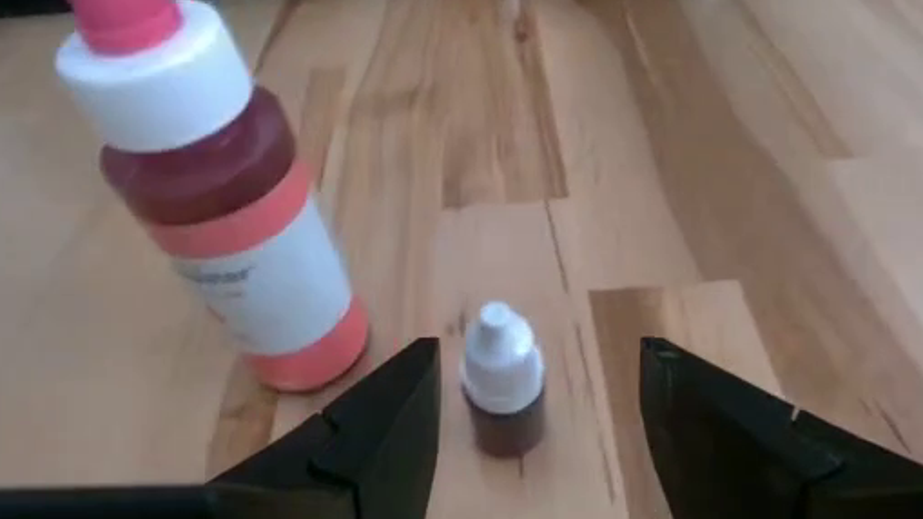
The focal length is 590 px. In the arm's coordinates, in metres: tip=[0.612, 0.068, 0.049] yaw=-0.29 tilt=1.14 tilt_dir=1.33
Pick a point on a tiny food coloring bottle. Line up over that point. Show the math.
Tiny food coloring bottle: pixel (503, 385)
Going straight down, the gripper lands at: (550, 399)
Error right in the image ~ -0.009 m
Error up in the image ~ 0.001 m
Image right, in the arm's axes = (cos(yaw), sin(yaw)) = (cos(-0.29), sin(-0.29)) = (0.958, -0.286)
Image up, in the arm's axes = (-sin(yaw), cos(yaw)) = (0.286, 0.958)
Move = error right * image right + error up * image up = -0.009 * (0.958, -0.286) + 0.001 * (0.286, 0.958) = (-0.008, 0.004) m
New position = tip + move = (0.612, 0.068) + (-0.008, 0.004) = (0.604, 0.072) m
Length of the move = sqrt((-0.008)**2 + 0.004**2) = 0.009 m
Lined up to begin with (within 0.02 m)? 0.009 < 0.02, so yes
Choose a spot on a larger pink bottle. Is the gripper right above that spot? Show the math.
Larger pink bottle: pixel (209, 204)
Going straight down, the gripper lands at: (550, 399)
Error right in the image ~ -0.057 m
Error up in the image ~ 0.017 m
Image right, in the arm's axes = (cos(yaw), sin(yaw)) = (cos(-0.29), sin(-0.29)) = (0.958, -0.286)
Image up, in the arm's axes = (-sin(yaw), cos(yaw)) = (0.286, 0.958)
Move = error right * image right + error up * image up = -0.057 * (0.958, -0.286) + 0.017 * (0.286, 0.958) = (-0.050, 0.033) m
New position = tip + move = (0.612, 0.068) + (-0.050, 0.033) = (0.562, 0.101) m
Length of the move = sqrt((-0.050)**2 + 0.033**2) = 0.060 m
Lined up (within 0.02 m)? 0.060 >= 0.02, so no
